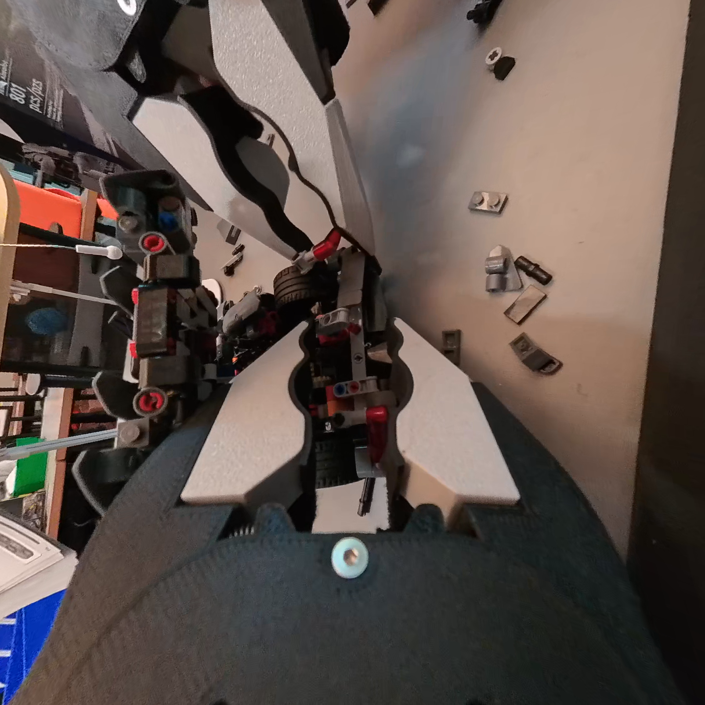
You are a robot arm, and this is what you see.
**how far away is point [167, 93] from the camera in this shot
Answer in a sentence.**
Relative to the camera, point [167, 93] sits at a depth of 4.6 inches.

**What distance is point [621, 211] from the camera at? Answer in a sentence.**
The range from the camera to point [621, 211] is 4.4 inches.

**Distance to point [277, 232] exceeds distance to point [230, 89] by how much? Answer in a sentence.**
From the viewpoint, point [277, 232] is farther than point [230, 89] by approximately 1.5 inches.

